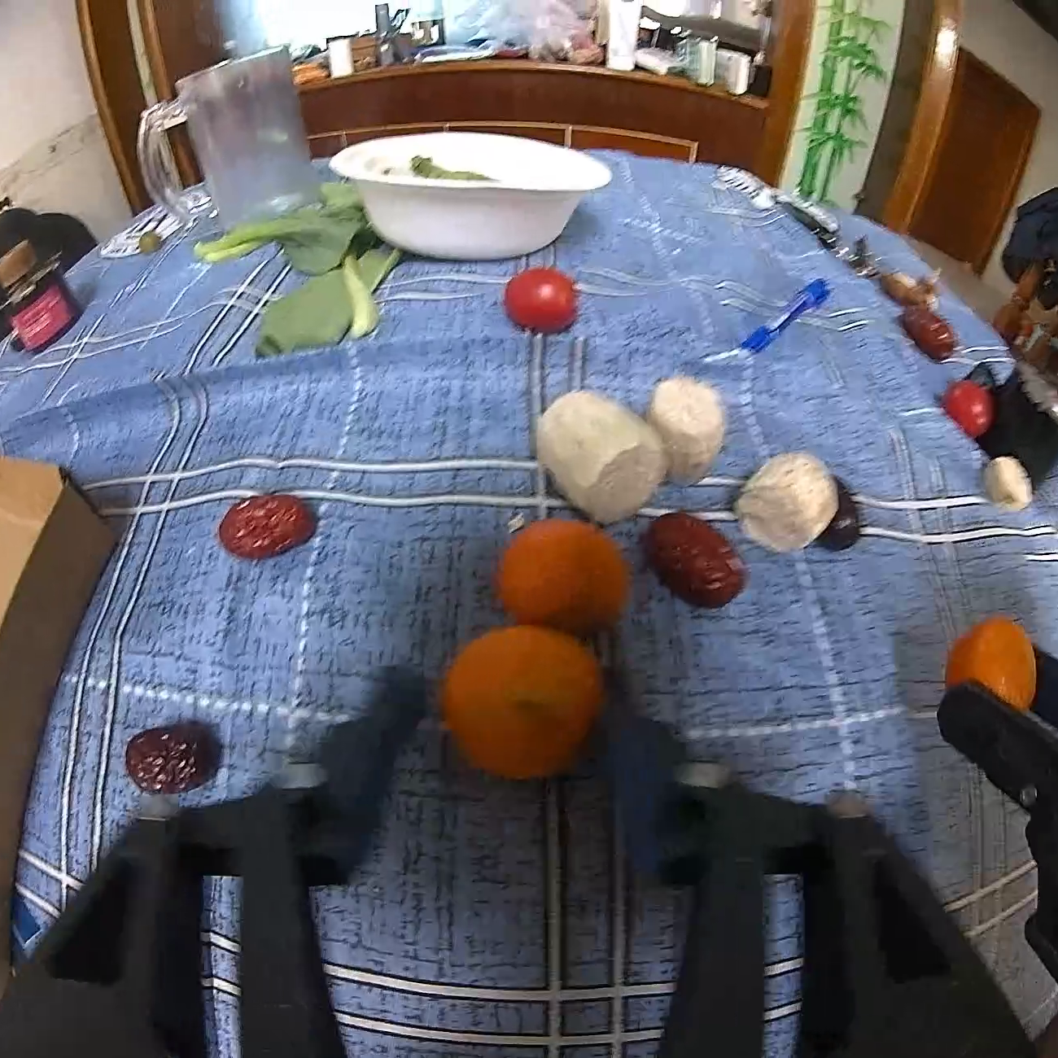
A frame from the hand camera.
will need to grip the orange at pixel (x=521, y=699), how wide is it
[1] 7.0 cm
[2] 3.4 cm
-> 2
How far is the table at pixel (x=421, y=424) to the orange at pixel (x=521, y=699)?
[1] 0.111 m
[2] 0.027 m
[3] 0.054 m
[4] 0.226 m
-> 1
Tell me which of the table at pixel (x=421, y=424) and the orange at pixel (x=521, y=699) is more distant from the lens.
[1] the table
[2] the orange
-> 1
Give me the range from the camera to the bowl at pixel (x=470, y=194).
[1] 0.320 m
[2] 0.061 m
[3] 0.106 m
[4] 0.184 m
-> 4
